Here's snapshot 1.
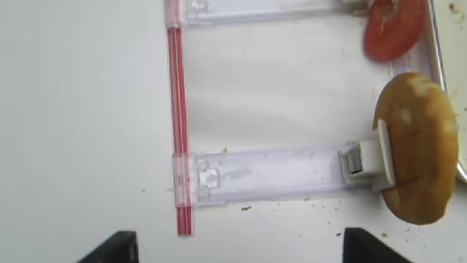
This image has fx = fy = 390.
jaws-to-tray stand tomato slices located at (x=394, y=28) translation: 11.2 cm to the right, 5.8 cm up, 19.5 cm forward
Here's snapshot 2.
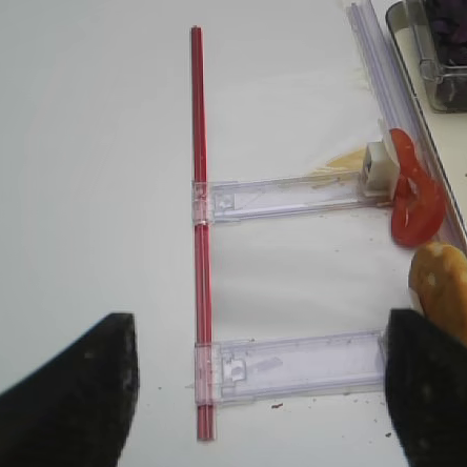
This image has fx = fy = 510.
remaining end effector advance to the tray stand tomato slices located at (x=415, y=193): 25.6 cm
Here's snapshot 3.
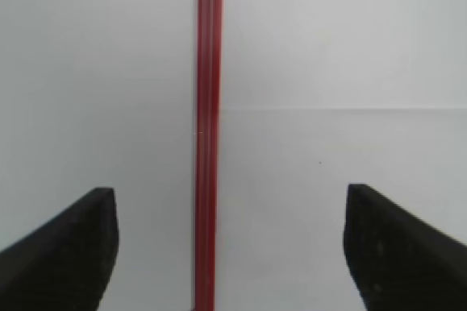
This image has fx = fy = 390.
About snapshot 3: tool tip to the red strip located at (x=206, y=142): 7.5 cm
